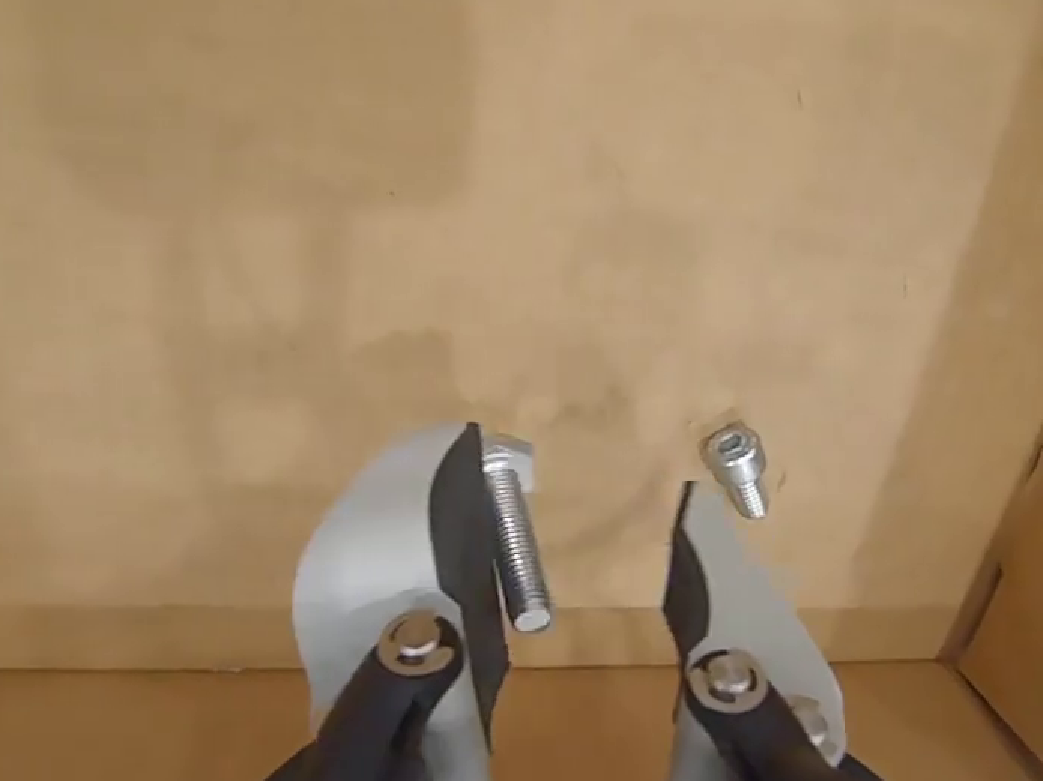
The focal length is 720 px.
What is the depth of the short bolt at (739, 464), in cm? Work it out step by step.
Physical size ≈ 2.4 cm
Endpoints: (720, 426), (765, 516)
Size in pixels = √((765 − 720)² + (516 − 426)²) = 101 px
Depth = focal length × physical size / size in pixels = 720 × 2.4 / 101 = 17.1 cm
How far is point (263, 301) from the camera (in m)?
0.137
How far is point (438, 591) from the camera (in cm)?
10.6
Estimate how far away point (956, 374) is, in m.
0.168
